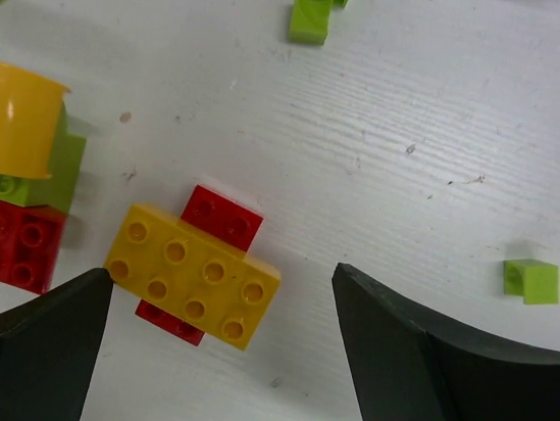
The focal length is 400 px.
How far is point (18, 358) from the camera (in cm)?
8.7
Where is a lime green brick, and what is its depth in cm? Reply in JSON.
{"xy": [529, 278], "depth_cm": 16.4}
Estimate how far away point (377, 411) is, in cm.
10.5
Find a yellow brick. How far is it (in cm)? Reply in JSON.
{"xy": [175, 266], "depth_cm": 15.0}
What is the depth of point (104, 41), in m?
0.183
